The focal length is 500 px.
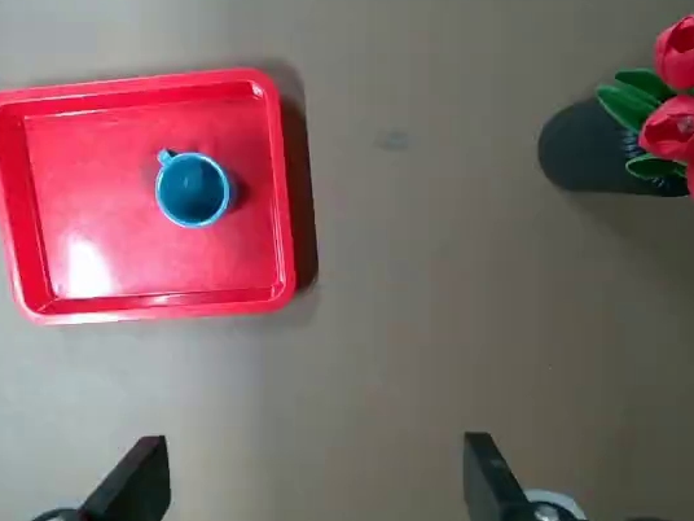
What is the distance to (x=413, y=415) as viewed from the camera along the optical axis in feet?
2.00

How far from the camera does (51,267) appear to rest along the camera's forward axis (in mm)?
601

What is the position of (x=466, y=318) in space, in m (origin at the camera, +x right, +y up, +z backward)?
(0.141, -0.068, -0.589)

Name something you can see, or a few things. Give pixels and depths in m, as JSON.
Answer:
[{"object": "red tray", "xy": [101, 241], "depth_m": 0.593}]

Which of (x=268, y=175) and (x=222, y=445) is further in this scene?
(x=222, y=445)

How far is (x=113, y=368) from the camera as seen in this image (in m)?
0.62

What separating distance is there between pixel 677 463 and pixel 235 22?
73.4 centimetres

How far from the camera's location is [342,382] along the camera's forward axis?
60.8cm

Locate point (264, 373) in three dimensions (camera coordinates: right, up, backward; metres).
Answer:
(-0.100, -0.138, -0.611)

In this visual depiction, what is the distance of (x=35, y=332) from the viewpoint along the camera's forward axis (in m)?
0.62

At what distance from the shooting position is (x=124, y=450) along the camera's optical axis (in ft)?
2.08

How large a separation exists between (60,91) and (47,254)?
0.19 m

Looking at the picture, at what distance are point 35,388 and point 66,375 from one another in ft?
0.15

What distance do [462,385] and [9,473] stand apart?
23.43 inches

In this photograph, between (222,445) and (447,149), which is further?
(222,445)

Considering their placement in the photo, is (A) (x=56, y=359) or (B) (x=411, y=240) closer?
(B) (x=411, y=240)

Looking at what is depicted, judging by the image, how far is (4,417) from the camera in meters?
0.64

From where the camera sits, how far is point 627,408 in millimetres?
597
